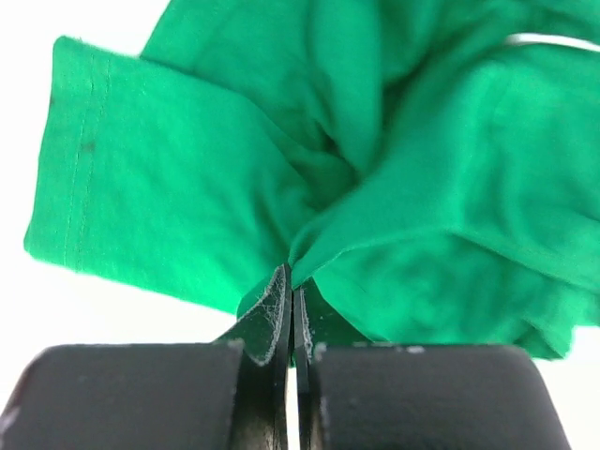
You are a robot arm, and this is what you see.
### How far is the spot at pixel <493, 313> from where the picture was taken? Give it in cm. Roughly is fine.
Roughly 19 centimetres from the viewpoint.

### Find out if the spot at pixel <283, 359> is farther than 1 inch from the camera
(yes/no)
yes

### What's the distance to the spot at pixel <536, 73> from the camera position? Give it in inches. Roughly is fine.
Its depth is about 7 inches.

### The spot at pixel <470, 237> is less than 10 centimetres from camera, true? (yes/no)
no

